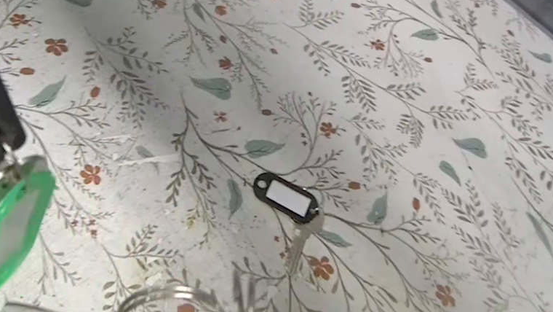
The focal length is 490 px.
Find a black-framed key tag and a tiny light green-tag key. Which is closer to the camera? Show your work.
Black-framed key tag: pixel (279, 193), depth ≈ 34.6 cm
Tiny light green-tag key: pixel (17, 218), depth ≈ 11.7 cm
Compare the depths: 11.7 < 34.6
Answer: tiny light green-tag key
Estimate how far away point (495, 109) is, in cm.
45.1
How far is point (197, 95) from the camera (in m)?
0.378
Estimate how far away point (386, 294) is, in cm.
32.9
